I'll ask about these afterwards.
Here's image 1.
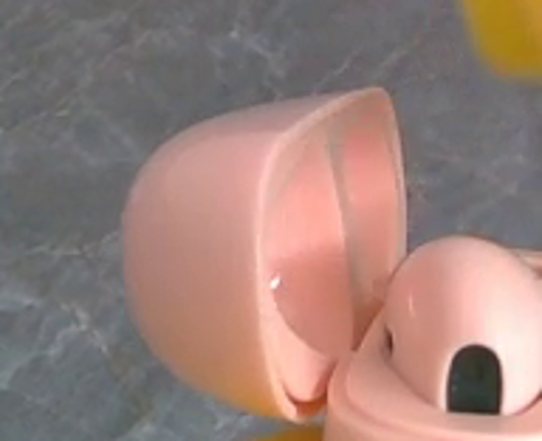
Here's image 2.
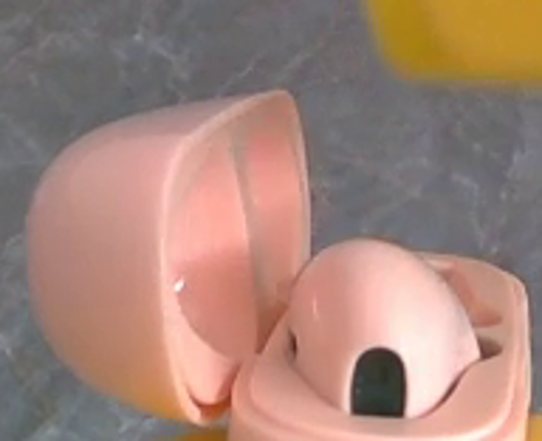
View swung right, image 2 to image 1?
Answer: no
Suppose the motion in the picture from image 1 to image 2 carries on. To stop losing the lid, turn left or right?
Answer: left
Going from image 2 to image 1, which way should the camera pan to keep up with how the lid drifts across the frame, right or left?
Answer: right
